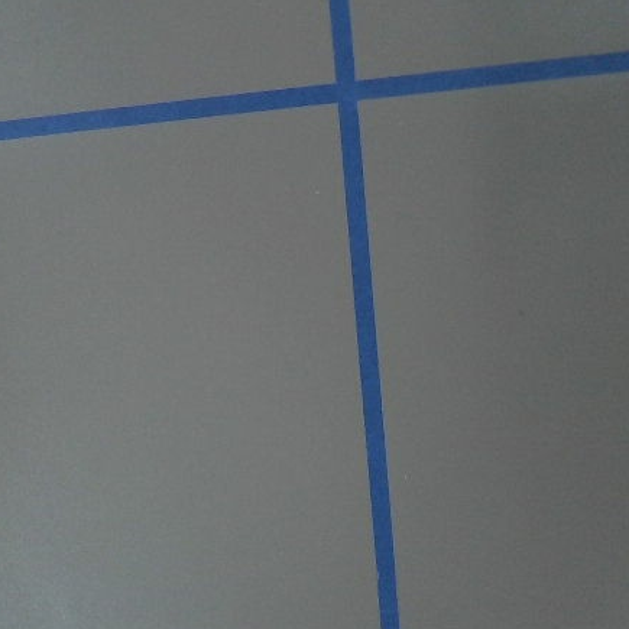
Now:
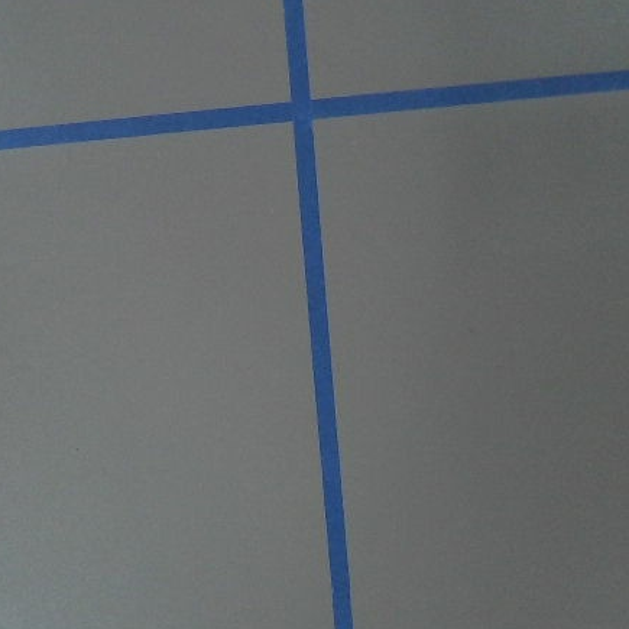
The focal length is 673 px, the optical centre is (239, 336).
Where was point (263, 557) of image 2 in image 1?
[307, 542]
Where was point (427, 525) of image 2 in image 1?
[474, 513]
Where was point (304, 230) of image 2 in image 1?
[350, 213]
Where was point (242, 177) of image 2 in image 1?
[287, 159]
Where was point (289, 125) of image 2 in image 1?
[335, 106]
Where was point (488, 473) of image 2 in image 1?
[538, 461]
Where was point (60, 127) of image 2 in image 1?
[106, 112]
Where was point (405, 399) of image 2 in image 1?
[453, 385]
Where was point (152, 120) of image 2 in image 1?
[197, 104]
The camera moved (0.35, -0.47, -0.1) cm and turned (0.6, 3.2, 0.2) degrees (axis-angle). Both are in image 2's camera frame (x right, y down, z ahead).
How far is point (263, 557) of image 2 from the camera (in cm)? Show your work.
Same point in image 1: (307, 542)
Lens distortion: small
With the camera's turn undone = (307, 542) rotated by (-0.6, -3.2, -0.2) degrees = (270, 549)
Shift in y = 549 − 557 = -8 px, too small to triangulate
Depth by eye ≈ 36.2 cm
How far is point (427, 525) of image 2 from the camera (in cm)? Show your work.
Same point in image 1: (474, 513)
Lens distortion: small
With the camera's turn undone = (474, 513) rotated by (-0.6, -3.2, -0.2) degrees = (434, 517)
Shift in y = 517 − 525 = -8 px, too small to triangulate
Depth by eye ≈ 35.9 cm
